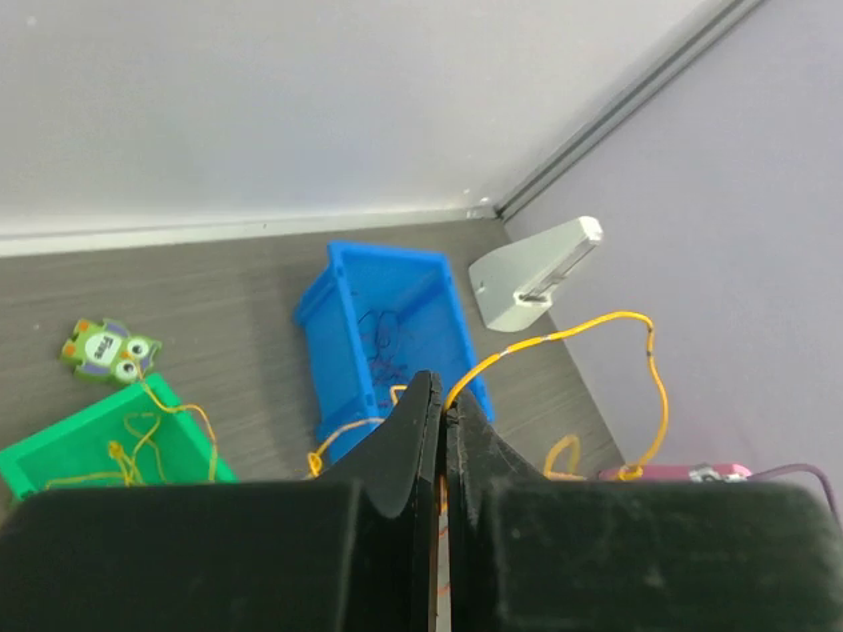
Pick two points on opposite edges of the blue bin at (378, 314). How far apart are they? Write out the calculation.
True size ~ 17.2 cm
Edges: (308, 347), (458, 302)
Size in pixels = sqrt((458 - 308)**2 + (347 - 302)**2) = 157 px
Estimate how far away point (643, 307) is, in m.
0.89
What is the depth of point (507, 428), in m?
0.77
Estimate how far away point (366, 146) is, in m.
0.66
